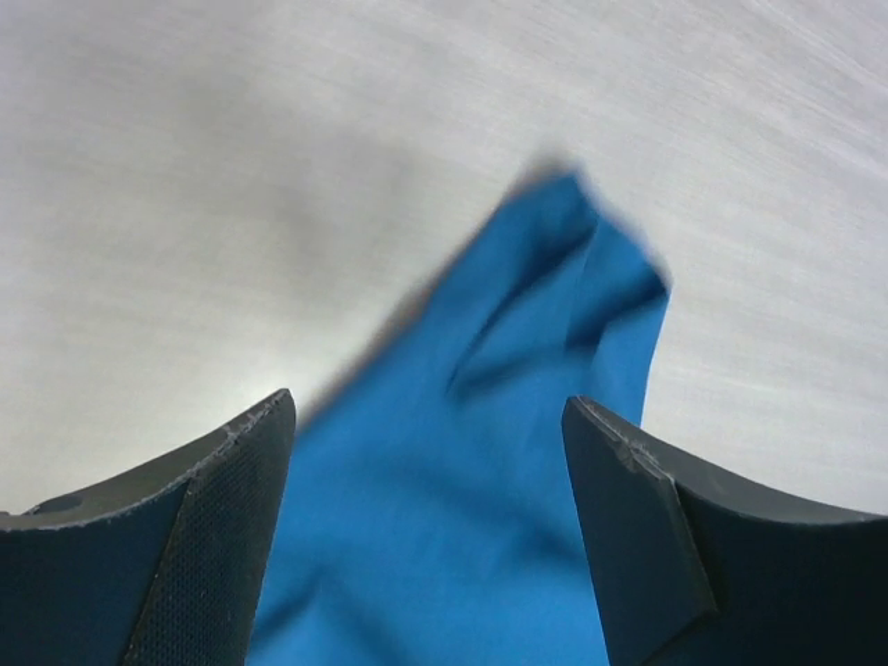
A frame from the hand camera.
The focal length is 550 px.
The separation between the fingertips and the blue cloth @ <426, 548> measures 11 centimetres.
